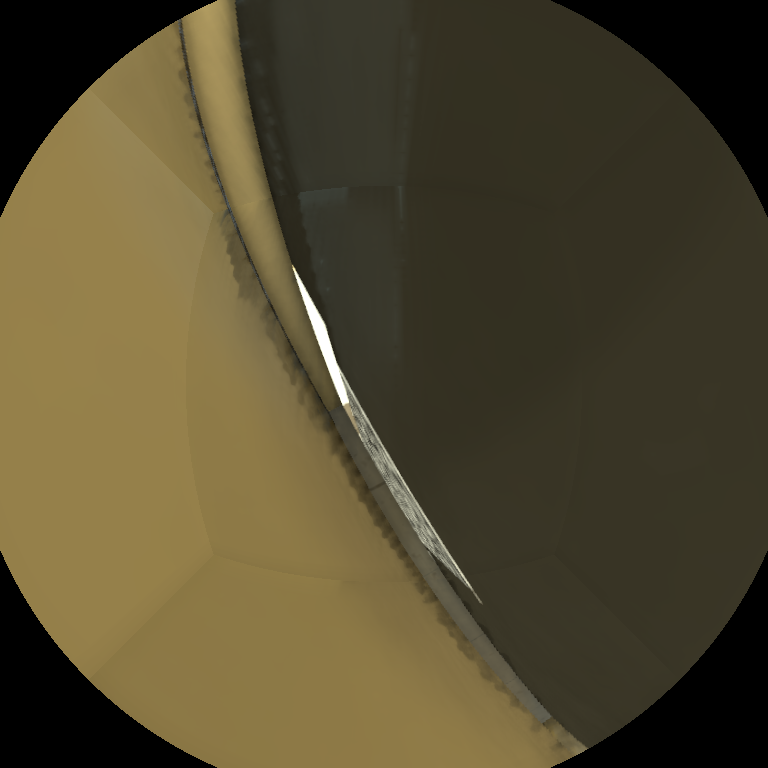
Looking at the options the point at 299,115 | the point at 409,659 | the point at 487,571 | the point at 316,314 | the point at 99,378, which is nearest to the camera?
the point at 99,378

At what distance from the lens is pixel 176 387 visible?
0.180 feet

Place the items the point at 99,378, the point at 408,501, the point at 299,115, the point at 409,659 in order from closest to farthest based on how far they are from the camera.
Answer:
the point at 99,378 → the point at 409,659 → the point at 299,115 → the point at 408,501

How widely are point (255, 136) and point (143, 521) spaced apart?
2.100ft

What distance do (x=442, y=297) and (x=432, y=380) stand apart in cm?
6.2

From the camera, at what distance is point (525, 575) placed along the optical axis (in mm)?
135

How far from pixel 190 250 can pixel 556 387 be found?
181 millimetres

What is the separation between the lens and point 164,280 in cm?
6.2

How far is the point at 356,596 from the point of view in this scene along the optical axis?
99mm

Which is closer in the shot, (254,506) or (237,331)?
(254,506)

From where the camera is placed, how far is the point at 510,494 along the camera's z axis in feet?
0.39

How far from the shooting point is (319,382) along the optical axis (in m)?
1.23

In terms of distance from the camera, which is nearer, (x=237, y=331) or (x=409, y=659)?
(x=409, y=659)

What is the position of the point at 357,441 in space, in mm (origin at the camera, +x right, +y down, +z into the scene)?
(-158, 342, 1469)

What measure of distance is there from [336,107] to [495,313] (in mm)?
141

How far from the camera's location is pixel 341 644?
52 mm

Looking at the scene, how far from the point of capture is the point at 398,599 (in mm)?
182

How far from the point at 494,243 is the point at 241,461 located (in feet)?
0.36

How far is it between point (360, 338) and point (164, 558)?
0.27 metres

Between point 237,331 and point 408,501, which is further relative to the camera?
point 408,501

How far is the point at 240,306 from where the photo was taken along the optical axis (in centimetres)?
19.9

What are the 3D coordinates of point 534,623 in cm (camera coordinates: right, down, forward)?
(16.3, 25.9, 14.8)

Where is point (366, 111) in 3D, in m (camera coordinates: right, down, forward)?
(-0.008, -0.120, 0.064)
